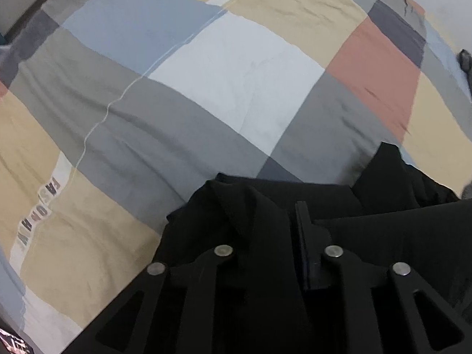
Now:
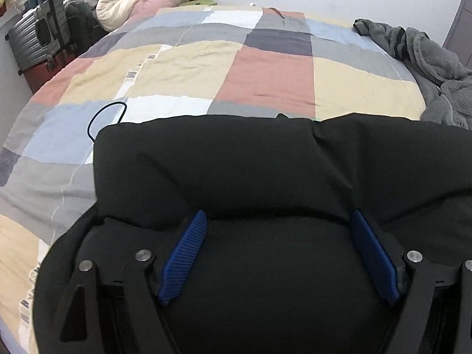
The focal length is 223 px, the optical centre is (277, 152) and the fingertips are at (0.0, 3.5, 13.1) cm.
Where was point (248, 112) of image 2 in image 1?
[355, 108]
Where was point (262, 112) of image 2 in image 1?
[365, 114]
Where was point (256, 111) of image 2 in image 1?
[361, 110]
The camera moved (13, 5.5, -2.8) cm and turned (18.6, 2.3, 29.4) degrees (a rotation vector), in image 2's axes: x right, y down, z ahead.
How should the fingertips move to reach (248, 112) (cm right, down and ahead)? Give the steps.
Same point in image 1: (355, 108)
Lens distortion: small
Without the rotation = (355, 108) rotated by (-18.6, -2.3, -29.4) degrees = (331, 149)
Shift in x = 331 − 248 = 83 px
Pixels from centre = 331 − 277 = 54 px
Depth = (focal length × move right − pixels from centre × move ahead) ÷ shift = (223 × 13 − 54 × (-2.8)) ÷ 83 = (2899 − (-151.2)) ÷ 83 = 3050.2 ÷ 83 = 36.7 cm
Right of the camera = (x − centre x) × depth ÷ focal length = (248 − 277) × 36.7 ÷ 223 = -4.8 cm
Down from the camera = (y − centre y) × depth ÷ focal length = (112 − 152) × 36.7 ÷ 223 = -6.6 cm
Offset = (right, down, depth) − fingertips = (-4.8, -6.6, 36.7) − (0.0, 3.5, 13.1) = (-4.8, -10.1, 23.6) cm
Between the fingers? no
